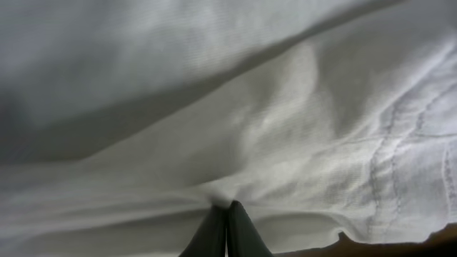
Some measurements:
> to reach the white cloth @ (318, 140) the gripper should move how much each direction in its frame
(Unit: cm)
3.2 cm to the right, 3.4 cm up and 0.0 cm forward
